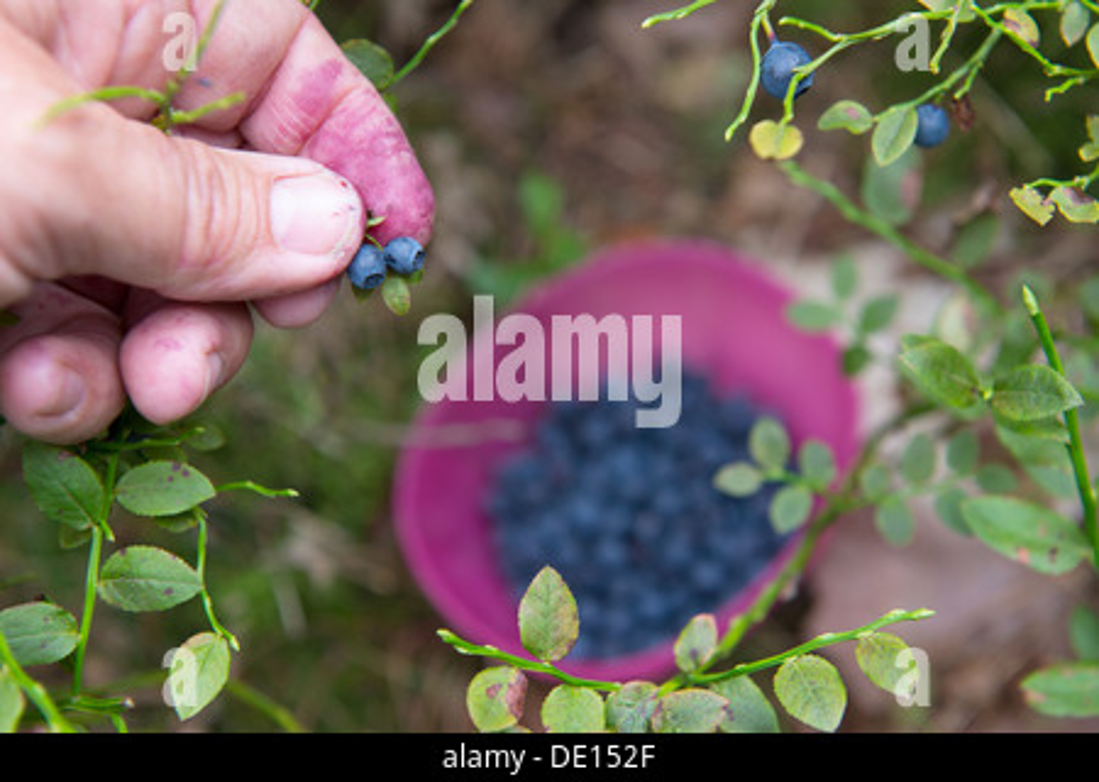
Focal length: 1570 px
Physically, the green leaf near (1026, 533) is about 2.6 cm in length.
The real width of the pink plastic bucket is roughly 14.3 cm.
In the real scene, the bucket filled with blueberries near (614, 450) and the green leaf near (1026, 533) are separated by 19.6 cm, point to point.
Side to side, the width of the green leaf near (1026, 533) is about 1.1 cm.
